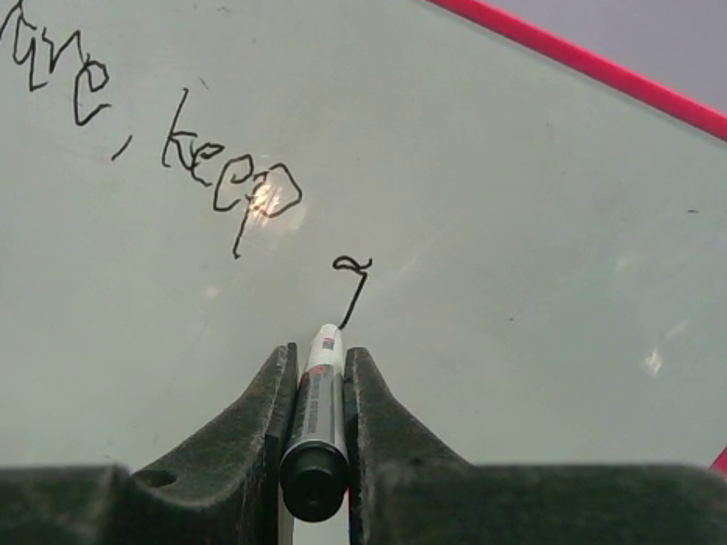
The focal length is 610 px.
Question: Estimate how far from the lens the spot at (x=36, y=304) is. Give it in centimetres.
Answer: 24.9

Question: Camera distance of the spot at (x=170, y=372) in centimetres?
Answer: 24.0

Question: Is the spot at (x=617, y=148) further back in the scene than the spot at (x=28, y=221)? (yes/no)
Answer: no

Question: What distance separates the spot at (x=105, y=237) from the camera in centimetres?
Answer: 23.2

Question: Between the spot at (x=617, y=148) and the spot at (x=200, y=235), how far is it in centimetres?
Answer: 14.2

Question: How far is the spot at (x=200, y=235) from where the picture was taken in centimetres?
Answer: 22.2

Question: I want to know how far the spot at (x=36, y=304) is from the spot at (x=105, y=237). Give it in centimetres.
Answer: 4.8

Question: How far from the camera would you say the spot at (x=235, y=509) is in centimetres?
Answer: 6.3

